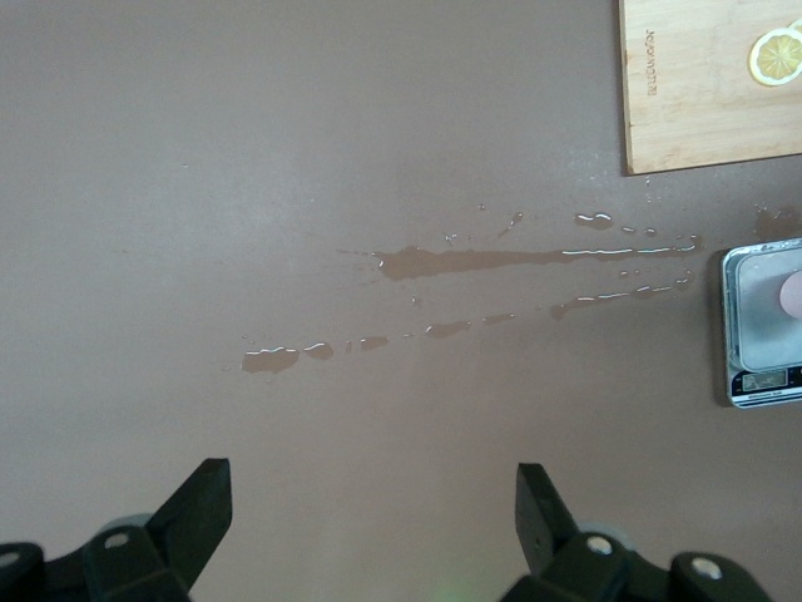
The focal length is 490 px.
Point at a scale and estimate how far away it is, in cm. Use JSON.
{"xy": [761, 275], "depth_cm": 56.1}
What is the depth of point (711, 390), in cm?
62.5
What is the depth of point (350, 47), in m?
0.557
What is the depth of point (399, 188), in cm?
58.5
